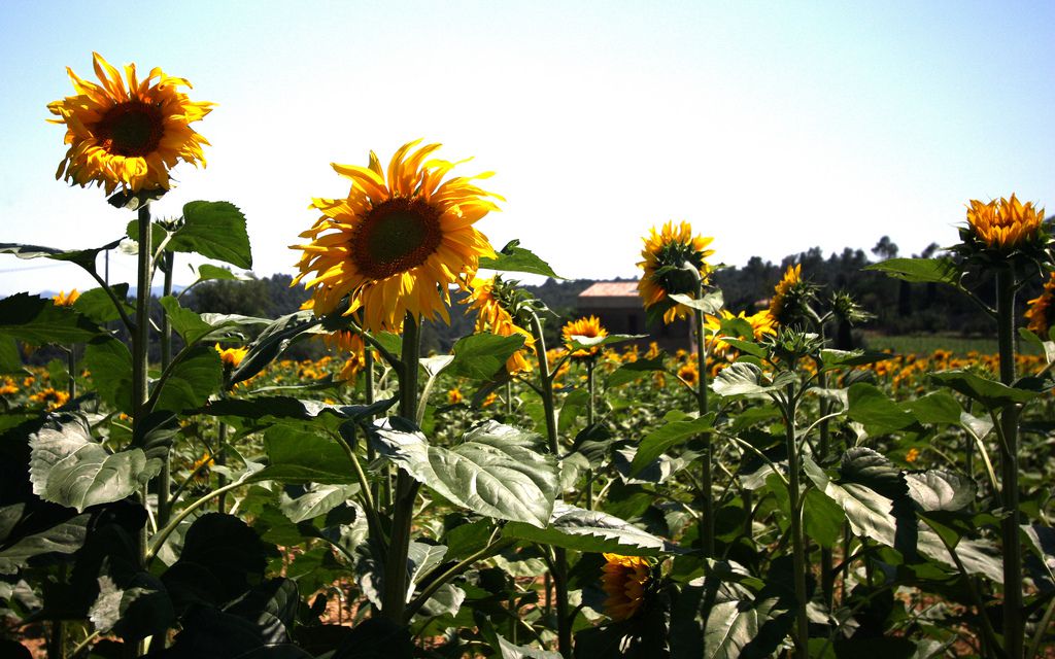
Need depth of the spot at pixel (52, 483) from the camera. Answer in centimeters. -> Roughly 98.4 centimeters.
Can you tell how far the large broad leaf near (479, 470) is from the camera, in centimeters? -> That's 95.0 centimeters.
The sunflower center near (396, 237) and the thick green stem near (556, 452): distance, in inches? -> About 21.7 inches, straight-line.
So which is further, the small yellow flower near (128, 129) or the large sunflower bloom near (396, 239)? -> the small yellow flower
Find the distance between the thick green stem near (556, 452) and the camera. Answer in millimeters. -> Maybe 1544 millimeters.
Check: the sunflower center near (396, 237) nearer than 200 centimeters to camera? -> Yes
